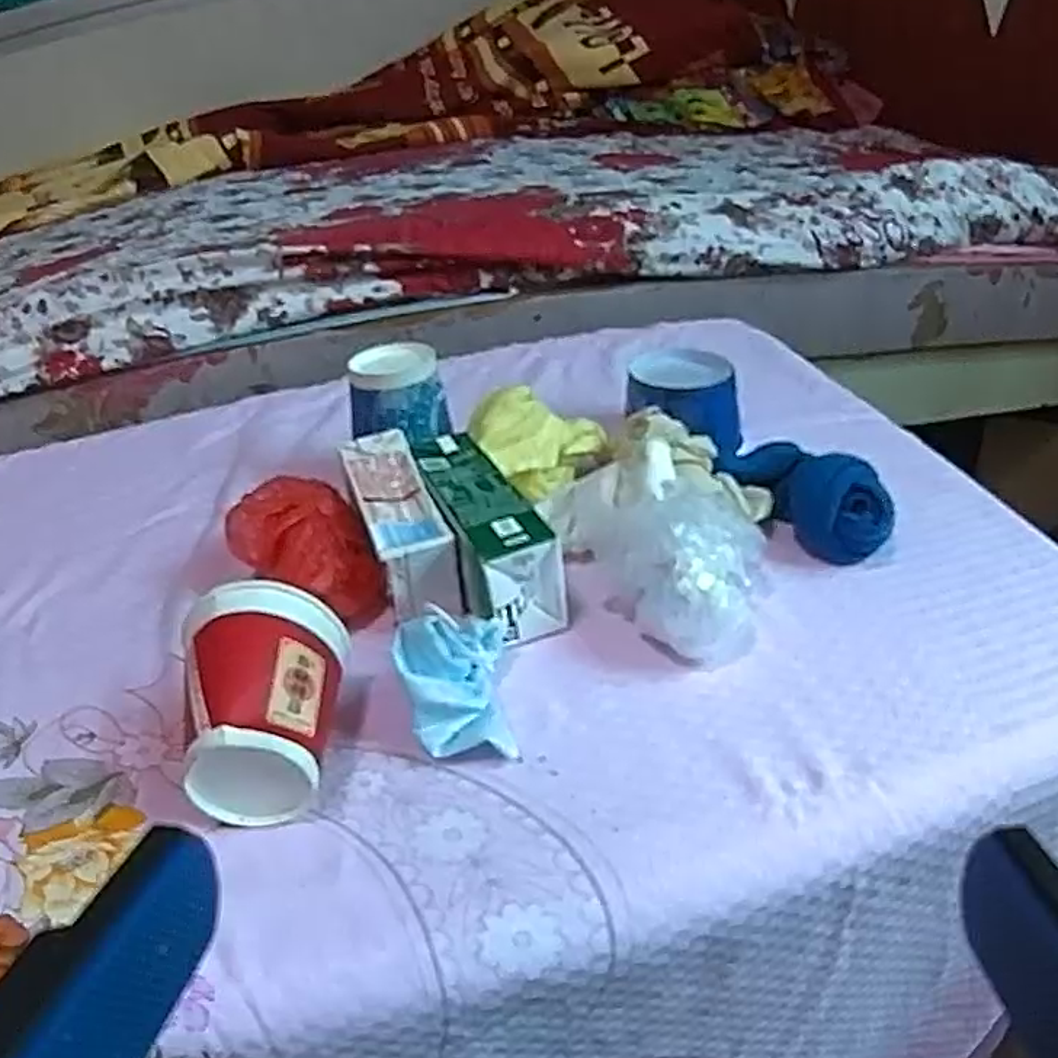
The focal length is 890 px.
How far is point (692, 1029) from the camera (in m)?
0.339
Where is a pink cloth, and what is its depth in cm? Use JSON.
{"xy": [499, 1031], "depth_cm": 29.6}
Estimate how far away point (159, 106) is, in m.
1.687
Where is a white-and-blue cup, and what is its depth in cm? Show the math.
Position in the image: (393, 381)
Edges: (350, 396), (441, 389)
Size in pixels = sqrt((441 - 350)^2 + (396 - 389)^2) = 91 px
Real size: about 5.4 cm
Distance from the camera = focal length * real size / size in pixels = 890 * 5.4 / 91 = 52.8 cm
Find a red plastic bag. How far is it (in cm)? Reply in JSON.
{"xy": [297, 532], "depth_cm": 42.1}
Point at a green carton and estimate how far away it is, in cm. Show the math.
Position in the image: (515, 571)
Edges: (456, 547), (541, 517)
Size in pixels = sqrt((541 - 456)^2 + (547 - 517)^2) = 90 px
Real size: about 4.1 cm
Distance from the camera = focal length * real size / size in pixels = 890 * 4.1 / 90 = 40.5 cm
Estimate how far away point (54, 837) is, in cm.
31.2
